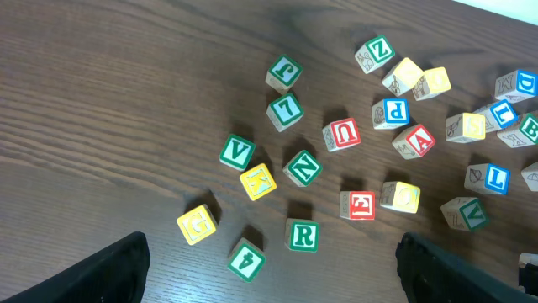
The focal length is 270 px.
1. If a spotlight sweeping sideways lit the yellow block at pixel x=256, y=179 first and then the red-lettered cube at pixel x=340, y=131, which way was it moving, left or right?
right
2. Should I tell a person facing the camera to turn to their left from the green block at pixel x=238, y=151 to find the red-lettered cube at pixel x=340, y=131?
yes
